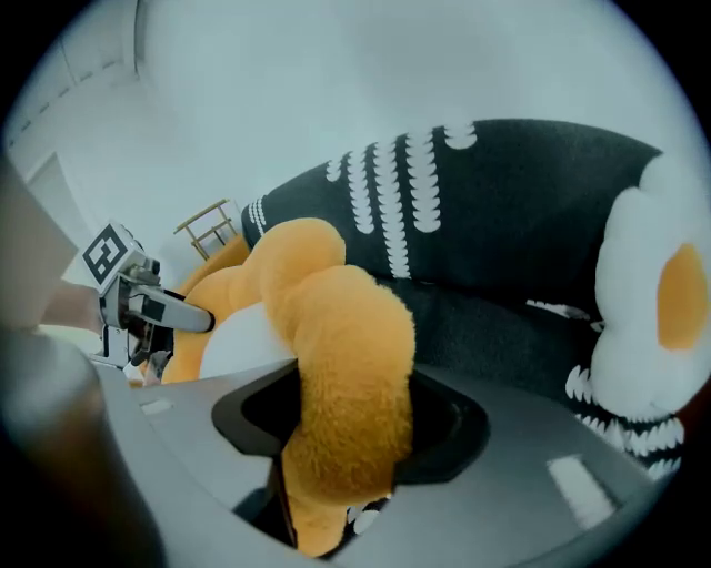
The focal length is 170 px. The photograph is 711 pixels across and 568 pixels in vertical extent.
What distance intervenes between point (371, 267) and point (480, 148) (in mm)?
317

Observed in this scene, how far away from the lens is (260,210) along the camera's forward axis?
0.628m

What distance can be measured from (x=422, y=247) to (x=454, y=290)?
9.8 centimetres

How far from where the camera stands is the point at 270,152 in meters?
0.453

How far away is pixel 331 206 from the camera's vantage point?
0.382 meters

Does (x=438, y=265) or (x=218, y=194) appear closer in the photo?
(x=438, y=265)

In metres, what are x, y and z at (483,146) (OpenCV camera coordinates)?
(0.178, -0.184, 0.159)

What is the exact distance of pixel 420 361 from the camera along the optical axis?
0.699 feet

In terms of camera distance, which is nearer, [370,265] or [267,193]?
[370,265]

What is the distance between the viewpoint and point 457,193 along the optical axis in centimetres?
21.2

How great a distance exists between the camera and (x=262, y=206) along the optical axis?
0.605m

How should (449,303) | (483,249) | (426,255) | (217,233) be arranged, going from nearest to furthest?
(483,249) → (449,303) → (426,255) → (217,233)

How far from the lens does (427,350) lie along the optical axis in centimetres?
22.1

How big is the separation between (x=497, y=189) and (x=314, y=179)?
38.4 cm

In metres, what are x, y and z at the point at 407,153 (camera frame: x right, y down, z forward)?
(0.087, -0.208, 0.230)

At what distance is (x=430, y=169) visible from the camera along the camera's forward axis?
219 millimetres

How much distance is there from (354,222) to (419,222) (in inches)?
5.72

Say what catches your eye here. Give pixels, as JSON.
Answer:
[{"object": "petal", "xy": [347, 377]}]
